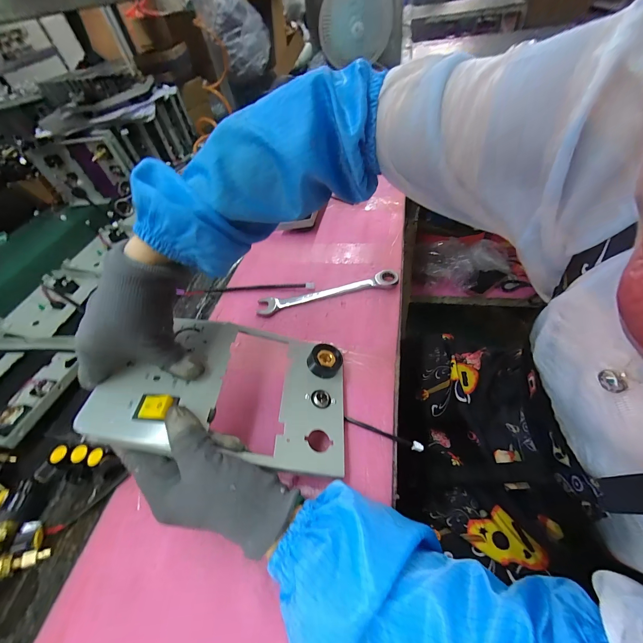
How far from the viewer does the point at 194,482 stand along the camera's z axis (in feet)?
0.727

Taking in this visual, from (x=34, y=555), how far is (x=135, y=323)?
0.838ft

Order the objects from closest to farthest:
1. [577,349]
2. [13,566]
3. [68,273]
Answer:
[577,349] → [13,566] → [68,273]

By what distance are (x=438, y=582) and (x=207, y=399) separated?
0.735 ft

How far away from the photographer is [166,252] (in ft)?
0.740

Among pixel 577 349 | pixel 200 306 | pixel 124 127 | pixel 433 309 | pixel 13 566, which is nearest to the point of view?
pixel 577 349

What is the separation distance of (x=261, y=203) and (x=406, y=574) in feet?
0.965

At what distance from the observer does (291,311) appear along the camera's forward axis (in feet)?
1.461

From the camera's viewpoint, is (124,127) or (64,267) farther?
(124,127)

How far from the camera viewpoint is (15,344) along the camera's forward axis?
17.61 inches

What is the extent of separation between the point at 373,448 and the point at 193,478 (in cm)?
17.3

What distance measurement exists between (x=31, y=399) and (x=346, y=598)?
43.5 centimetres

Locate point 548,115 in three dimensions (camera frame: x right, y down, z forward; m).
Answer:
(0.136, -0.123, 0.177)

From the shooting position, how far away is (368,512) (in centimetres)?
21.7

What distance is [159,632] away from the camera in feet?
0.802

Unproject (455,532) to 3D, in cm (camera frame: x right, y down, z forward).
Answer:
(17.4, 27.2, 38.2)

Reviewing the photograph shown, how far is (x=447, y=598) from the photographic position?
7.40 inches

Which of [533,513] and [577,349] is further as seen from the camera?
[533,513]

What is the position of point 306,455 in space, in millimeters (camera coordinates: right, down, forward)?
(-14, 124, 275)

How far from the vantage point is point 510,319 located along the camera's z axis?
1115 mm

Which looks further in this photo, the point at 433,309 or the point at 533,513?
the point at 433,309

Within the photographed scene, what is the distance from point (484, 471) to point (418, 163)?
391 millimetres

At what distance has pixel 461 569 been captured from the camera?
8.18 inches
